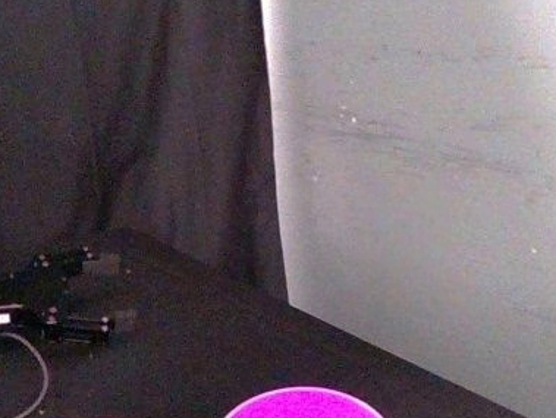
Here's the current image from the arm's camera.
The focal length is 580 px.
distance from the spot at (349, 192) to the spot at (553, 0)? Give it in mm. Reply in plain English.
The 3D distance between the spot at (349, 192) and the spot at (553, 0) comes to 415 mm.
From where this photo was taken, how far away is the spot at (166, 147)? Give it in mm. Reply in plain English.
The z-distance from the camera to the spot at (166, 147) is 1025 mm.
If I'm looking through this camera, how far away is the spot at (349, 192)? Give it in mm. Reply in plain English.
From the lens, the spot at (349, 192) is about 987 mm away.
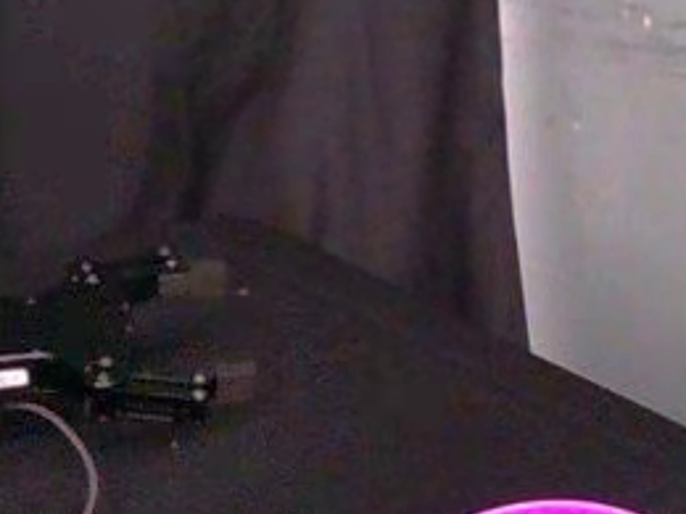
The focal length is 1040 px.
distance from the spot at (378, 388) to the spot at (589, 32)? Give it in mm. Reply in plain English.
The 3D distance between the spot at (378, 388) and the spot at (589, 32) comes to 467 mm.
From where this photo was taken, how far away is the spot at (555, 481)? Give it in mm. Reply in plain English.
The z-distance from the camera to the spot at (555, 481) is 558 mm.
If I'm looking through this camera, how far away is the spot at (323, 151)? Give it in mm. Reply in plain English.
From the lens, the spot at (323, 151) is about 1064 mm away.
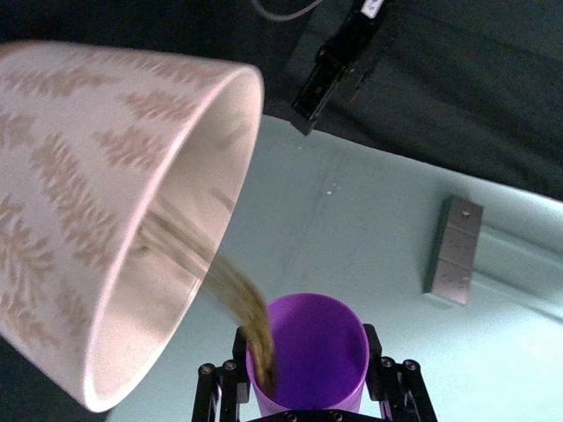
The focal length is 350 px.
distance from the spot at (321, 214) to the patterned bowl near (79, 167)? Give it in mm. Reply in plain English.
The 3D distance between the spot at (321, 214) and the patterned bowl near (79, 167) comes to 774 mm.
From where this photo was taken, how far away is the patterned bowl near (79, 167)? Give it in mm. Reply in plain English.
The z-distance from the camera to the patterned bowl near (79, 167) is 82 mm.
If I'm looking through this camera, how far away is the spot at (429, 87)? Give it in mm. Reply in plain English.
From the lens, the spot at (429, 87) is about 779 mm away.
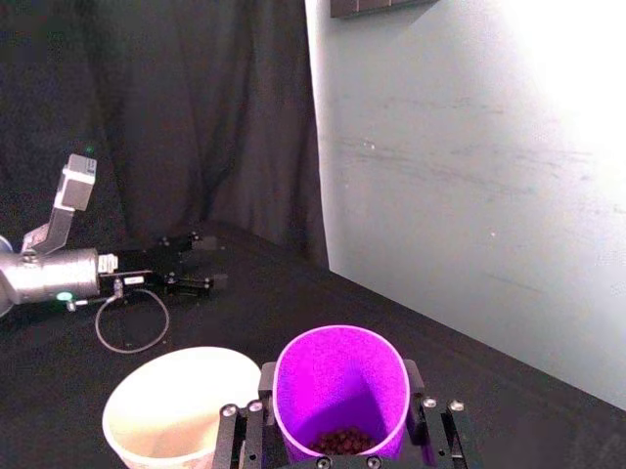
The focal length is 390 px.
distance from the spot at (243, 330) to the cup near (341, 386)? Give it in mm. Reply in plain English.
The 3D distance between the spot at (243, 330) and the cup near (341, 386) comes to 404 mm.
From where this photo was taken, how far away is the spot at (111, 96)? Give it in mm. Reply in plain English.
The z-distance from the camera to the spot at (111, 96) is 791 mm.
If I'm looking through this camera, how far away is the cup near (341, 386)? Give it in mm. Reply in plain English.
From the lens, the cup near (341, 386) is about 168 mm away.
